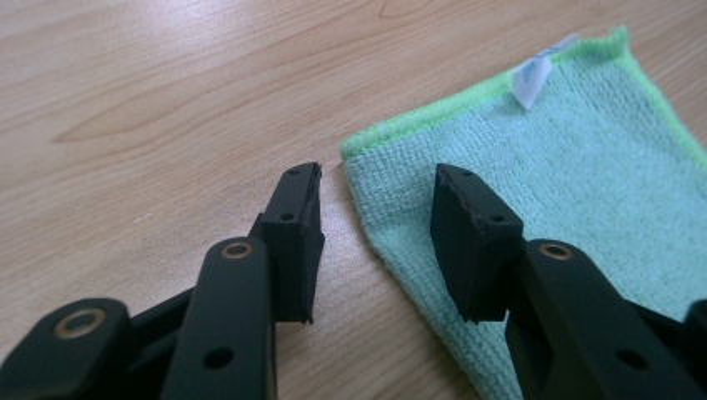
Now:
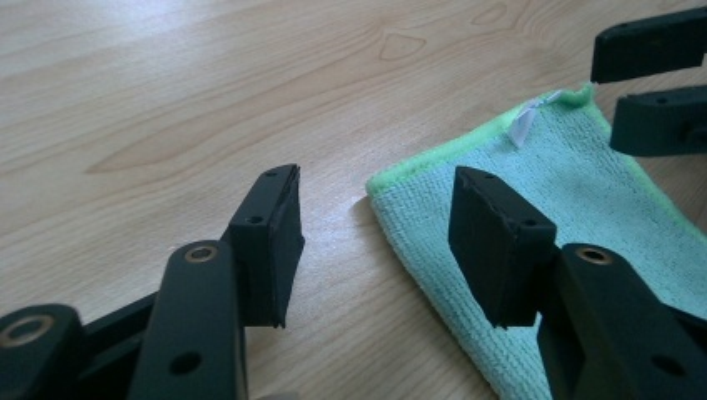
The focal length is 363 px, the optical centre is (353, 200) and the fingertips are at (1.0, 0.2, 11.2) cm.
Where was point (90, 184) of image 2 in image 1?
[56, 153]
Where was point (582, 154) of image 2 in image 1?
[611, 116]
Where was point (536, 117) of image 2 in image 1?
[552, 73]
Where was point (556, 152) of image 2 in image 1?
[575, 115]
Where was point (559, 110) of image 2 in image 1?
[583, 64]
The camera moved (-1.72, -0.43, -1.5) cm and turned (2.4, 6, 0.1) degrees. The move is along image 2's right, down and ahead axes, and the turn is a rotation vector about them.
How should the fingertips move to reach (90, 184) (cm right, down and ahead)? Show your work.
Same point in image 1: (56, 153)
Lens distortion: small
Corrected for the turn = (56, 153) rotated by (-2.4, -6, -0.1) degrees = (-12, 165)
Disparity in x = -12 − 90 = -102 px
Pixels from centre = -12 − 353 = -365 px
Depth = (focal length × move right − pixels from centre × move ahead) ÷ disparity = (363 × (-1.72) − (-365) × (-1.5)) ÷ (-102) = (-624.36 − 547.5) ÷ (-102) = -1171.86 ÷ (-102) = 11.5 cm
Right of the camera = (x − centre x) × depth ÷ focal length = (90 − 353) × 11.5 ÷ 363 = -8.3 cm
Down from the camera = (y − centre y) × depth ÷ focal length = (184 − 200) × 11.5 ÷ 363 = -0.5 cm
Offset = (right, down, depth) − fingertips = (-8.3, -0.5, 11.5) − (1.0, 0.2, 11.2) = (-9.3, -0.7, 0.3) cm
Between the fingers? no
